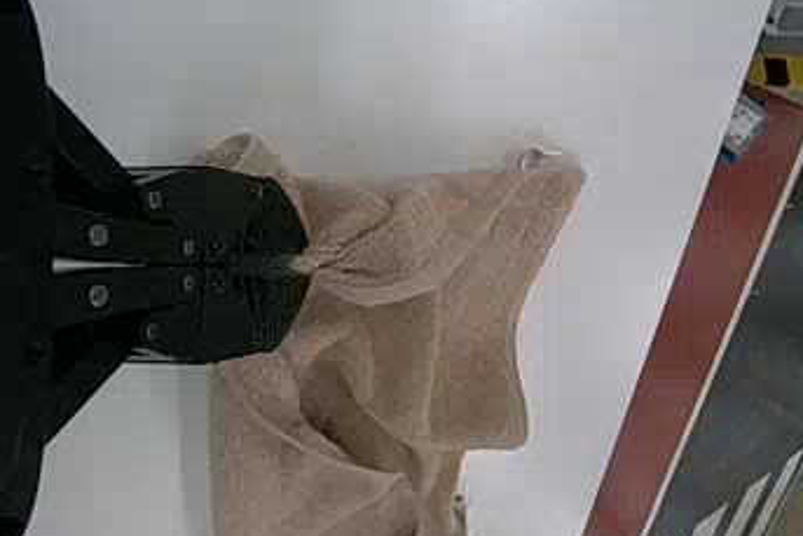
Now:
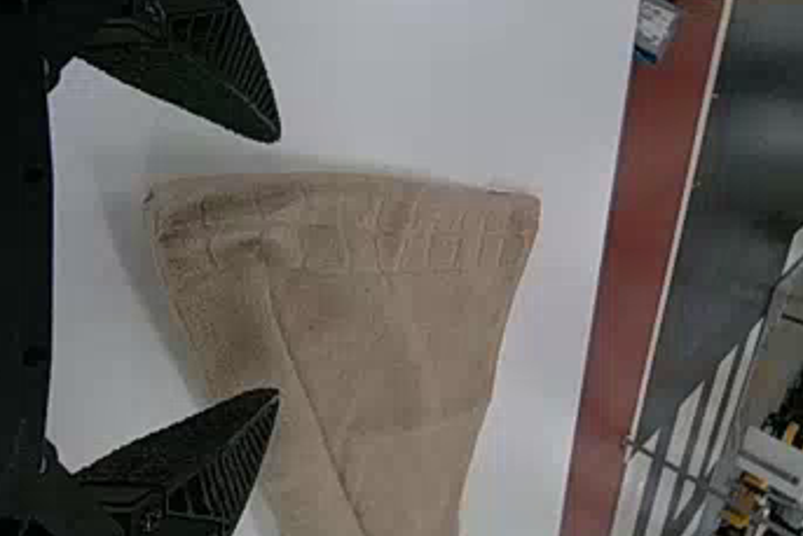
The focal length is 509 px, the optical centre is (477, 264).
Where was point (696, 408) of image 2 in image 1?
[715, 530]
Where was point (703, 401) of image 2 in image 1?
[724, 523]
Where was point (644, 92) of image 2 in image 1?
[717, 189]
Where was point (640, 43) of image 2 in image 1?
[721, 140]
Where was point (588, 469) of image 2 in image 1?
out of view
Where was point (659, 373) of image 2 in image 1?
[680, 483]
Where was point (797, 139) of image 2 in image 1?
out of view
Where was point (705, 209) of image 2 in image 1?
[760, 320]
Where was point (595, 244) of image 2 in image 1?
[646, 338]
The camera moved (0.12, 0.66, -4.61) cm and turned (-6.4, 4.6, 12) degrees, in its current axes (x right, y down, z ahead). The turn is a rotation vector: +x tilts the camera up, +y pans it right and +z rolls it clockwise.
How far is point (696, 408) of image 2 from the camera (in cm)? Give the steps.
Match in image 1: (715, 530)
Lens distortion: small
With the camera's turn undone = (715, 530) rotated by (6.4, -4.6, -12) degrees = (698, 408)
Disparity in x = 698 - 696 = 2 px, too small to triangulate
Estimated depth ~ 494.1 cm
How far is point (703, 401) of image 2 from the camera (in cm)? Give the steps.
Match in image 1: (724, 523)
Lens distortion: small
With the camera's turn undone = (724, 523) rotated by (6.4, -4.6, -12) degrees = (705, 400)
Disparity in x = 705 - 703 = 2 px, too small to triangulate
Estimated depth ~ 501.9 cm
